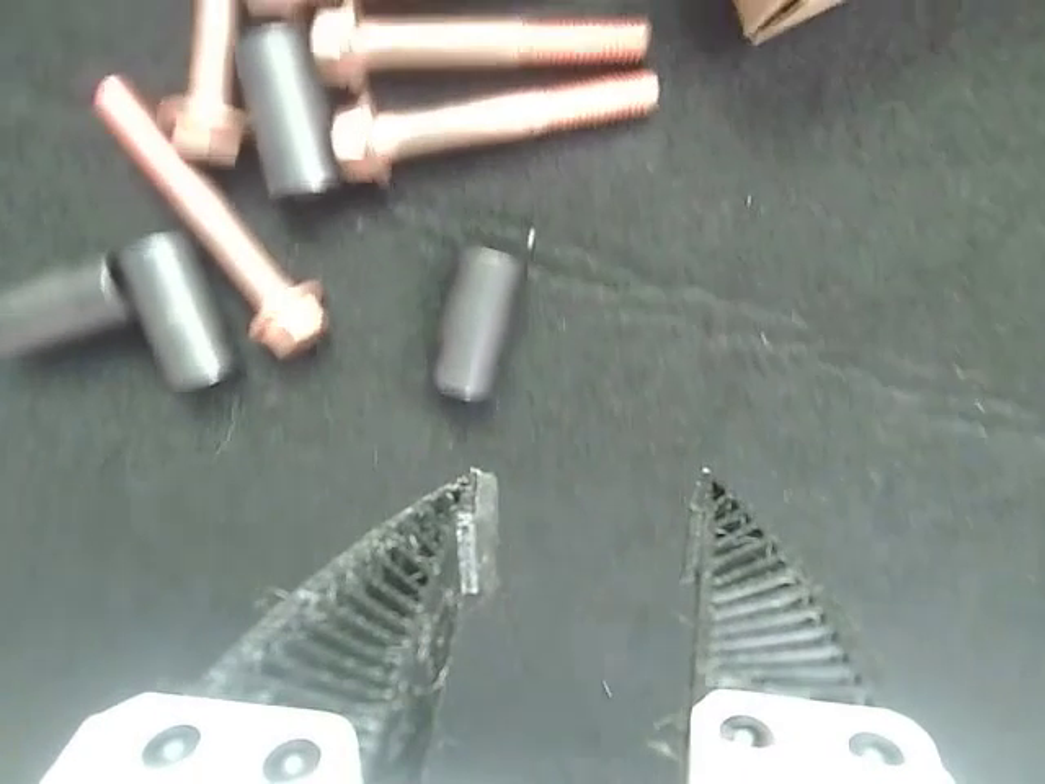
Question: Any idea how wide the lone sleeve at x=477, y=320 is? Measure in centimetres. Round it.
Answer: 2 centimetres.

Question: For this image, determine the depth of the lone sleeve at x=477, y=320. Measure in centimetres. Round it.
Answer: 19 centimetres.

